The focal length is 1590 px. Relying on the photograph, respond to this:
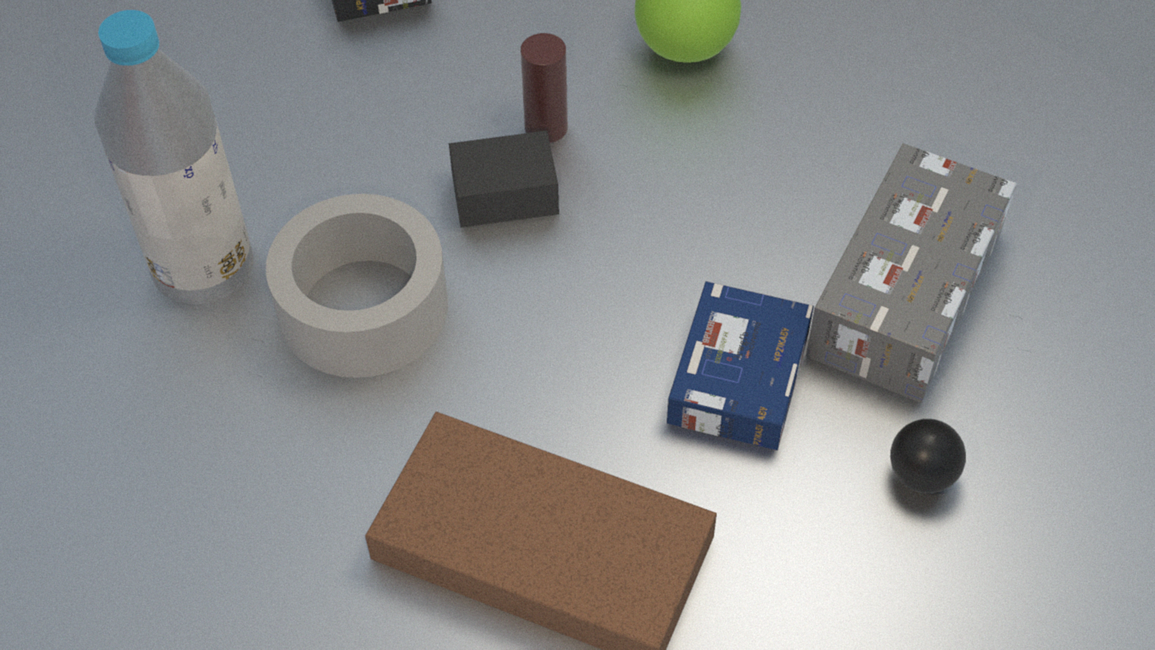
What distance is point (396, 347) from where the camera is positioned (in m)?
0.964

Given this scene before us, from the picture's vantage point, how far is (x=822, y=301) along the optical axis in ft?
3.094

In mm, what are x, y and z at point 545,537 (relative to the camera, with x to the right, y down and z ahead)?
(-18, 117, 879)

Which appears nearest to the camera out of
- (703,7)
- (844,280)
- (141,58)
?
(141,58)

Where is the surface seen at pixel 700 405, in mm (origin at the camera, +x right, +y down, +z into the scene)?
(71, 47, 930)

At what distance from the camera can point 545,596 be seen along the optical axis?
33.75 inches

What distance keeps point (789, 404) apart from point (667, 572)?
142 millimetres

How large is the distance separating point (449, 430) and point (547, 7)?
15.28 inches

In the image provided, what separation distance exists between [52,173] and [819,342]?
0.527 m

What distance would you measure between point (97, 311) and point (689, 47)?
0.431 metres

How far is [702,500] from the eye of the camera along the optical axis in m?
0.925

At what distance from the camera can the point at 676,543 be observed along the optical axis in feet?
2.873

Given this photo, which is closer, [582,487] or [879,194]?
[582,487]

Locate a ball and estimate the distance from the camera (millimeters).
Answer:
(927, 455), 895 millimeters

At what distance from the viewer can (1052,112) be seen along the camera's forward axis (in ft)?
3.616

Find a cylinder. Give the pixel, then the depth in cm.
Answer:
(544, 85), 104.5 cm

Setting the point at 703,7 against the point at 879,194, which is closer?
the point at 879,194

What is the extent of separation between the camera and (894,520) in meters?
0.915

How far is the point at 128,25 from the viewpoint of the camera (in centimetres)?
86.6
